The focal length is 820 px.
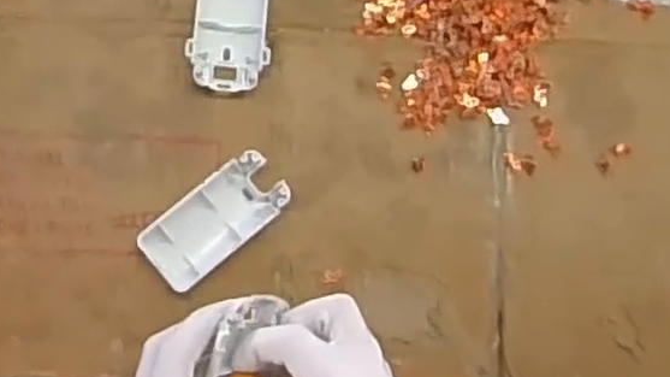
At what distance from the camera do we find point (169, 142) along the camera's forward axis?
0.519m

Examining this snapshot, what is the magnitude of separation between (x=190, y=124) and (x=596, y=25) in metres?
0.275

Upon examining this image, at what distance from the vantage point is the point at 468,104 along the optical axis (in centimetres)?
55.0

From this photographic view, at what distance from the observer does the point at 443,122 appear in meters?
0.547

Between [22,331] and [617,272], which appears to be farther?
[617,272]

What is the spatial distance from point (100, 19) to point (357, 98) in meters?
0.174

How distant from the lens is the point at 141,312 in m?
0.497

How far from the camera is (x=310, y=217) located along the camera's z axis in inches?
20.71

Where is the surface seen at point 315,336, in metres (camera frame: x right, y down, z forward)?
(-0.011, 0.076, 0.422)

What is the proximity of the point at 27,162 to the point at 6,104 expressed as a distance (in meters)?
0.040

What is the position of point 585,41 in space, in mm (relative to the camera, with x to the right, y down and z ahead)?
(161, -95, 570)

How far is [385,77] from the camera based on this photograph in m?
0.546

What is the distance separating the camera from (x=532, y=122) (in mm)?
556

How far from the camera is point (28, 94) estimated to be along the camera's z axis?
1.663 ft

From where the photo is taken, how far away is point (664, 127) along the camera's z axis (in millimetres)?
568

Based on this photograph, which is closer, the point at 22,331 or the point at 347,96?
the point at 22,331

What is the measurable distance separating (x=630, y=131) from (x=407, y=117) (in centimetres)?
14.4

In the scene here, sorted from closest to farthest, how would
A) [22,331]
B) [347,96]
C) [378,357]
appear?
1. [378,357]
2. [22,331]
3. [347,96]

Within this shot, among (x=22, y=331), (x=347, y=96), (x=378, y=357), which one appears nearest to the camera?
(x=378, y=357)

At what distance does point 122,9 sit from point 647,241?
36.8cm

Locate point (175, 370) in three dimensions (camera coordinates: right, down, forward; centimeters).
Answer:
(-8.2, 9.3, 41.2)

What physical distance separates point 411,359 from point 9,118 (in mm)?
296
